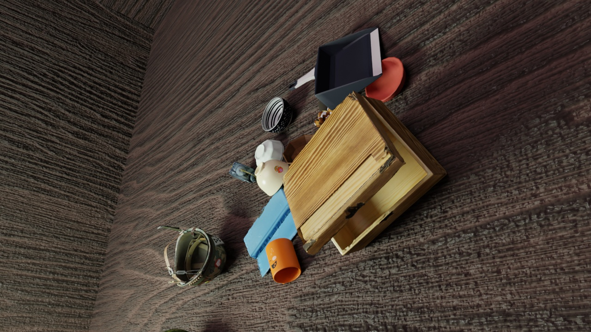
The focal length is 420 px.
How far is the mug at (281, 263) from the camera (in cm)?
117.1
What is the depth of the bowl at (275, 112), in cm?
141.1
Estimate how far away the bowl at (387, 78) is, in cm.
107.2
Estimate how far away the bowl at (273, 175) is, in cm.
132.4
